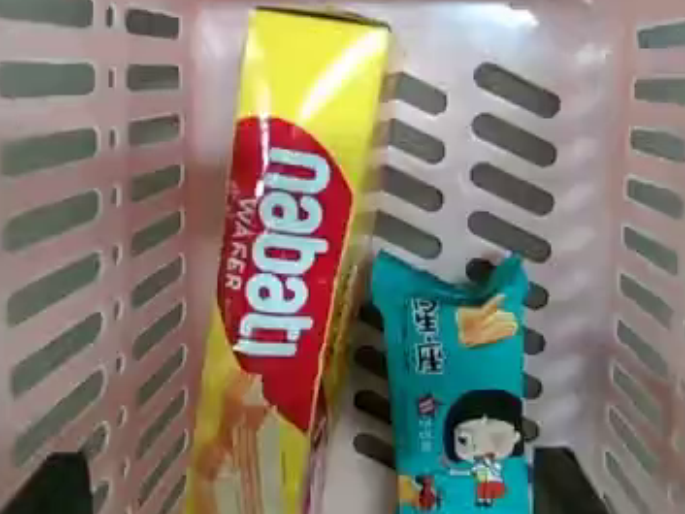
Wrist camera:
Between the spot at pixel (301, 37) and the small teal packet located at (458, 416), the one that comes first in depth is the spot at pixel (301, 37).
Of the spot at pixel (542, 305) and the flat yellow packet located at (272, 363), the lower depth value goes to the flat yellow packet located at (272, 363).
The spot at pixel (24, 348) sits 6.8 inches from the camera.
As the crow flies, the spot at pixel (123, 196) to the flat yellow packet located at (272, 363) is 2.7 inches.
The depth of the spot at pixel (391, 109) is 10.8 inches.
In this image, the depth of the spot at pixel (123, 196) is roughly 8.7 inches.
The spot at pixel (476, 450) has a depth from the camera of 10.5 inches.
